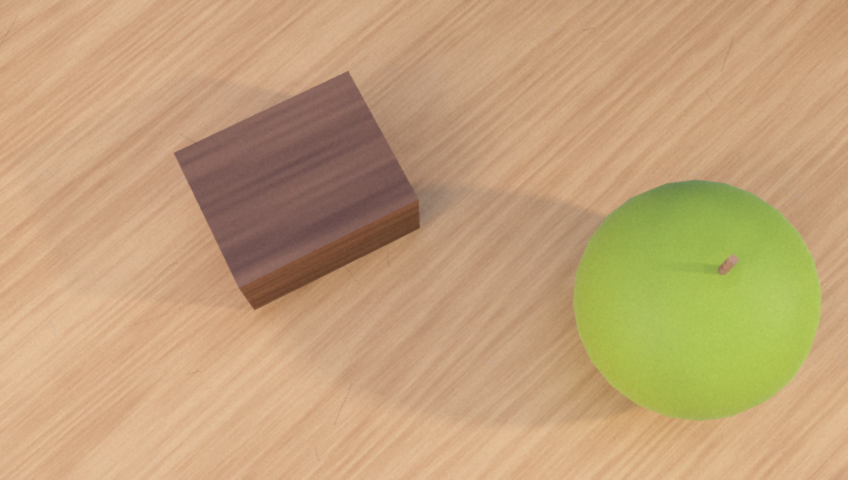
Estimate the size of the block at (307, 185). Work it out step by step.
True size ≈ 5.8 cm
Opposite edges: (212, 232), (389, 147)
Size in pixels = √((389 − 212)² + (232 − 147)²) = 196 px
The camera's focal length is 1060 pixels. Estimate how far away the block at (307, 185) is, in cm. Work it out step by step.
Distance from the camera = focal length × true size ÷ size in pixels = 1060 × 5.8 ÷ 196 = 31.4 cm
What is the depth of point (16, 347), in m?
0.330
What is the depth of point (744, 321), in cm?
26.8
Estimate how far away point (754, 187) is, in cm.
34.3
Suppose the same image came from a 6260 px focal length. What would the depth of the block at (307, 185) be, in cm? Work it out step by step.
Distance from the camera = focal length × true size ÷ size in pixels = 6260 × 5.8 ÷ 196 = 185.2 cm
